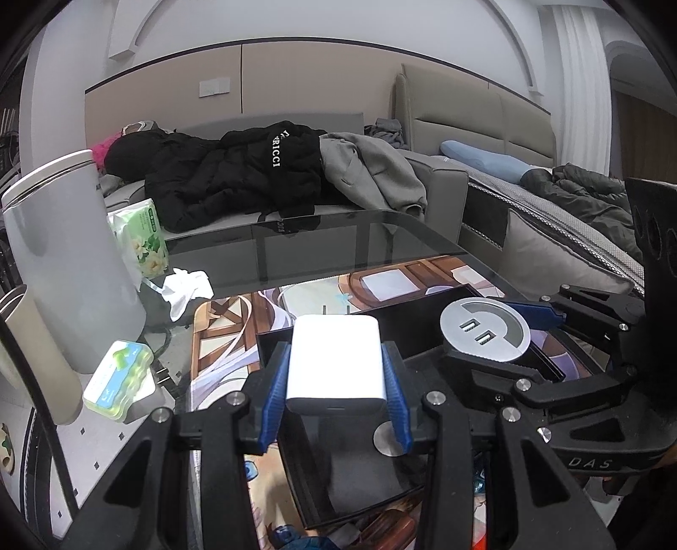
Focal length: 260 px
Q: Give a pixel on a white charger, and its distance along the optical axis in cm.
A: (x=336, y=363), 10.2 cm
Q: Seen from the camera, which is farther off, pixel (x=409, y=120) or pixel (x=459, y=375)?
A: pixel (x=409, y=120)
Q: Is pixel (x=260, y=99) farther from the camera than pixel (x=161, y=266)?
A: yes
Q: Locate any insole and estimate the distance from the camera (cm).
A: not in frame
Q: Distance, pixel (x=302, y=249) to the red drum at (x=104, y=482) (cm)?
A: not found
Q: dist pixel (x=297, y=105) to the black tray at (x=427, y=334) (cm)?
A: 140.7 cm
